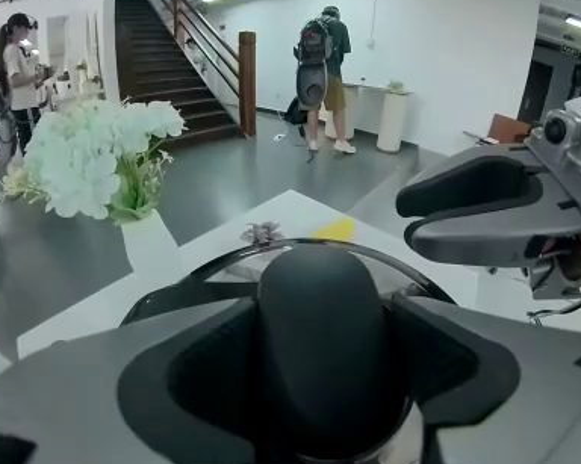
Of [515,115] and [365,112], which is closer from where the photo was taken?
[515,115]

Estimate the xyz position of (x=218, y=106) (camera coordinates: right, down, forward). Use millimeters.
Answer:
(-1017, -1650, 2751)

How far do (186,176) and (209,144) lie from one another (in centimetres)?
78.5

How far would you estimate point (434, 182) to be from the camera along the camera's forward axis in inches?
5.05

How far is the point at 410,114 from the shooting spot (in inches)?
93.34

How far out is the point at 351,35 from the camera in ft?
7.480

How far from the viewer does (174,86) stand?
8.336ft

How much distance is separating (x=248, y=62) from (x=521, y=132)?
3.154 meters

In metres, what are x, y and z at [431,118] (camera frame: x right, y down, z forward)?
(1.722, -1.345, 2.224)

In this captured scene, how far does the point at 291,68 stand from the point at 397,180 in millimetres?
2713

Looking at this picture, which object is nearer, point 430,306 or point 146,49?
point 430,306

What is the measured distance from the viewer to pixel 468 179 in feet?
0.401

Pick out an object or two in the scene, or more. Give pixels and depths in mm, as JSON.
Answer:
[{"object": "stairs", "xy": [155, 65], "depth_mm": 2526}]

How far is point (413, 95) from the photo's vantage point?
2.225m

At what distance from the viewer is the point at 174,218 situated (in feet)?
4.914

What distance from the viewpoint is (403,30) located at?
6.099ft

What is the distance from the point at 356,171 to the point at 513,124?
1850mm

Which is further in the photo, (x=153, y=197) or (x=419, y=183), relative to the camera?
(x=153, y=197)
